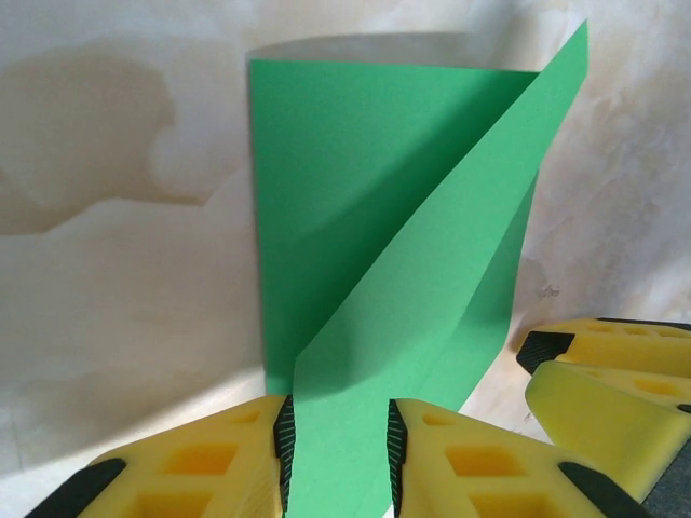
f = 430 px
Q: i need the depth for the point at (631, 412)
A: Looks like 10.5 cm.
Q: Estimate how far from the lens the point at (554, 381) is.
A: Maybe 12.4 cm.
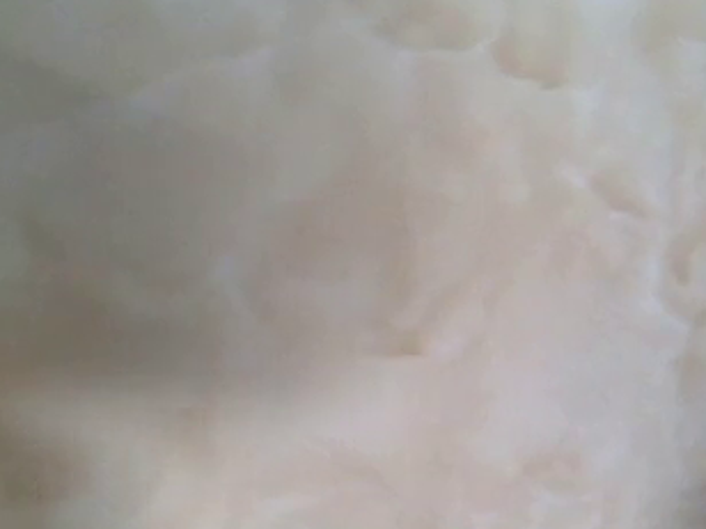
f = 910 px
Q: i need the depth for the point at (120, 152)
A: Looks like 9.3 cm.
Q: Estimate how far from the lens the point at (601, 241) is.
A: Maybe 16.5 cm.
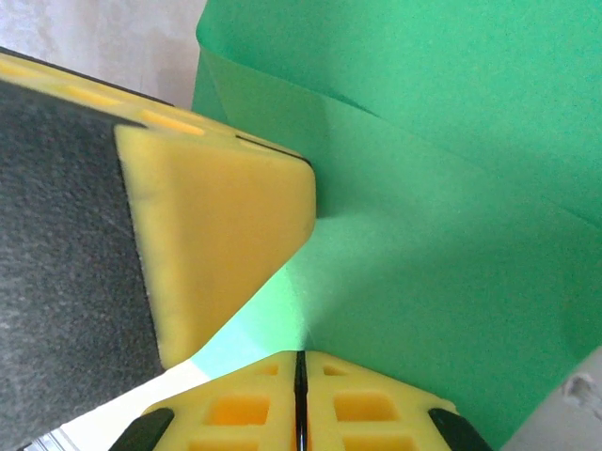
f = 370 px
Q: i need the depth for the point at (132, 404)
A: Looks like 16.2 cm.
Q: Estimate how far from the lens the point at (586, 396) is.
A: Maybe 6.0 cm.
